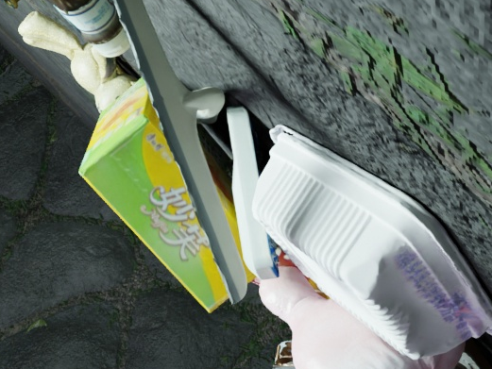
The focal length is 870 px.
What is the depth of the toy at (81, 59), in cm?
95.2
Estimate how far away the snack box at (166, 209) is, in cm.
75.1
